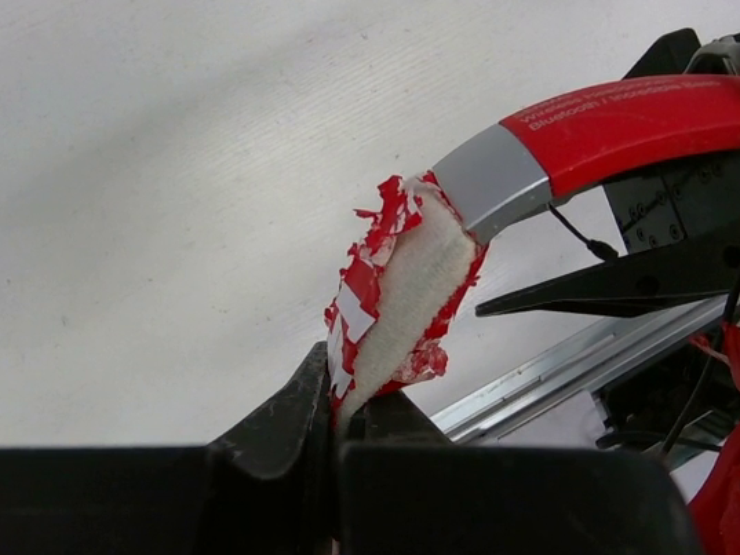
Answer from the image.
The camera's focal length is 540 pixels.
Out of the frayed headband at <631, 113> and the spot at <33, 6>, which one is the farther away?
The more distant is the spot at <33, 6>.
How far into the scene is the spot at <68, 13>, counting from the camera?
36.5 centimeters or so.
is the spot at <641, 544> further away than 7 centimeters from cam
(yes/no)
no
